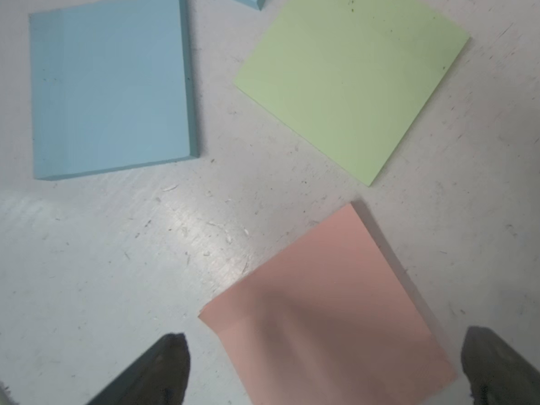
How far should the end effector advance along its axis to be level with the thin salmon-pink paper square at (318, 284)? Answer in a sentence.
Along the tool axis, the thin salmon-pink paper square at (318, 284) sits beyond the tool tip by 0.035 meters.
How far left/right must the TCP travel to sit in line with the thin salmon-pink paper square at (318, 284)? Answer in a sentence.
The lateral offset of the thin salmon-pink paper square at (318, 284) from the gripper fingertips is 0.005 meters to the right.
